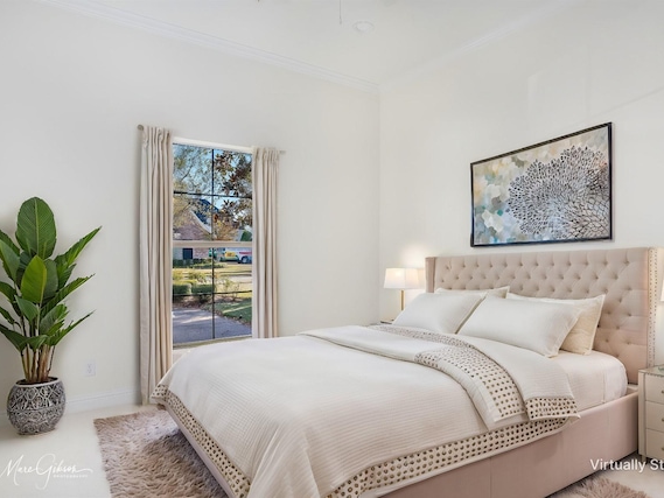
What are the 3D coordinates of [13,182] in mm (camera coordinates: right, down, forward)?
(-2242, -468, 3260)

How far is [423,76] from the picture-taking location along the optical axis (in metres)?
4.49

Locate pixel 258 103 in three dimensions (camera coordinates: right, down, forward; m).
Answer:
(-0.70, -1.39, 4.31)

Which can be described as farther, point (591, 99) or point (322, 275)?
point (322, 275)

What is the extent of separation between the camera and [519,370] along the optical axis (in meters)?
2.07

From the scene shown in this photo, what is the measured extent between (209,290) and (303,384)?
8.12 ft

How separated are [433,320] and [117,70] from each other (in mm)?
3145

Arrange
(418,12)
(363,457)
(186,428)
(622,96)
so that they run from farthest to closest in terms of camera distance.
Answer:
(418,12), (622,96), (186,428), (363,457)

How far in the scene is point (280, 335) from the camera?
4350 millimetres

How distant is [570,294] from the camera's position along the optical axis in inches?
120

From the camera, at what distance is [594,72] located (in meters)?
3.01

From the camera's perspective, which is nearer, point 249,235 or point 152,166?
point 152,166

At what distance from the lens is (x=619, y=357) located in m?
2.74

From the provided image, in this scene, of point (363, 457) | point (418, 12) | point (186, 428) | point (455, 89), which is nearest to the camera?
point (363, 457)

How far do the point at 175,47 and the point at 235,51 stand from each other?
1.73 feet

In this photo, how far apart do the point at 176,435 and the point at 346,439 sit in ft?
5.72

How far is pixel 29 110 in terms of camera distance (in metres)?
3.33

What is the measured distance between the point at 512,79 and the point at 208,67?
2.61 m

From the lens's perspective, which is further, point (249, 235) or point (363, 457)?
point (249, 235)

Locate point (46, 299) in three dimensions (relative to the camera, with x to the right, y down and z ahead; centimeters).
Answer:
(-189, 33, 306)

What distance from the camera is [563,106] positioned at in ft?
10.5

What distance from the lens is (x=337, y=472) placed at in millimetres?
1521

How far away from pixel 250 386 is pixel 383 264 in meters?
3.19
